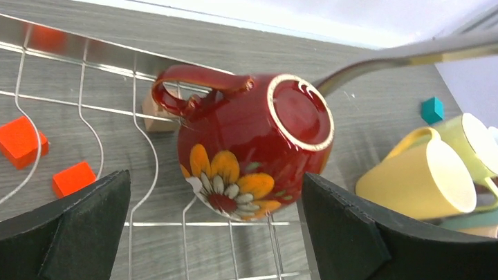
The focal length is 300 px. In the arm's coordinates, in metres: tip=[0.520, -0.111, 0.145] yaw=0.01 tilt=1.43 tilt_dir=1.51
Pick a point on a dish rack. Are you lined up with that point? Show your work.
Dish rack: pixel (5, 75)
Where the gripper would land if it went straight down: (149, 234)
Gap right in the image ≈ -0.136 m
Gap up in the image ≈ 0.110 m
Image right, in the arm's axes = (cos(yaw), sin(yaw)) = (cos(0.01), sin(0.01)) = (1.000, 0.010)
Image up, in the arm's axes = (-sin(yaw), cos(yaw)) = (-0.010, 1.000)
Move = gap right × image right + gap up × image up = -0.136 × (1.000, 0.010) + 0.110 × (-0.010, 1.000) = (-0.137, 0.109) m
Target = tip + move = (0.520, -0.111) + (-0.137, 0.109) = (0.383, -0.002) m
Length of the move = √((-0.137)² + 0.109²) = 0.175 m
Lined up (within 0.02 m)? 0.175 ≥ 0.02, so no
